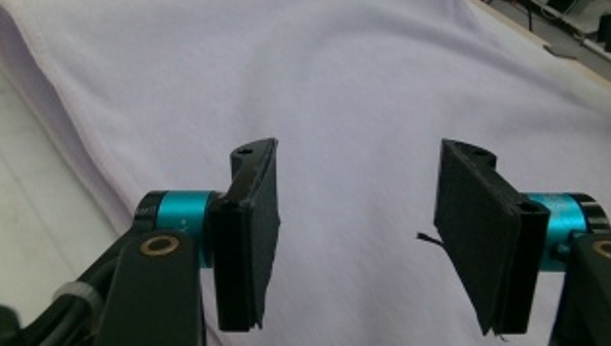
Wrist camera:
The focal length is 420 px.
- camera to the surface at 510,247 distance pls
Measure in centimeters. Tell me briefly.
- Roughly 7 cm.
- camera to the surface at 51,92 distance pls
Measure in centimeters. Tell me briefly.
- Roughly 17 cm.
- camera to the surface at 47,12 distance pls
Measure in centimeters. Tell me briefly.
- Roughly 19 cm.
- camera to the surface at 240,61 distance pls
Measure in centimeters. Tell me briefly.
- Roughly 24 cm.
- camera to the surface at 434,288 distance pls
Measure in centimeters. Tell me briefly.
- Roughly 17 cm.
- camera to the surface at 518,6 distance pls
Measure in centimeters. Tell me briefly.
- Roughly 281 cm.
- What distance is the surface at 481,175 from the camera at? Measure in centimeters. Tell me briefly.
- Around 8 cm.
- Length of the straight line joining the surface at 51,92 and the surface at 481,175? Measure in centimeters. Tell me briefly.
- ~17 cm
